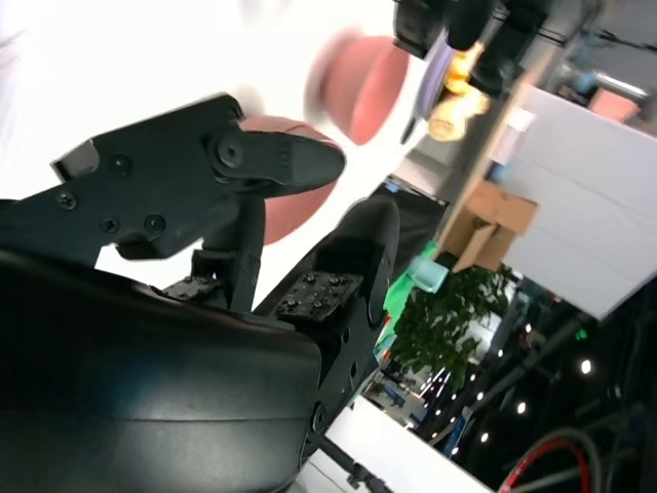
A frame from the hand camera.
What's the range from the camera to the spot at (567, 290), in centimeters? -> Approximately 226.0 cm.
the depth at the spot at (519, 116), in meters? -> Estimated at 1.794 m.
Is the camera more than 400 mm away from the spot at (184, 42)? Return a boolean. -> false
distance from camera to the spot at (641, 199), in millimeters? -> About 1868 mm.
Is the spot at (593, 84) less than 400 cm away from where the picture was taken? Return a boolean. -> true
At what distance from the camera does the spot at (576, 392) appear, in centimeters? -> Looks like 416.6 cm.
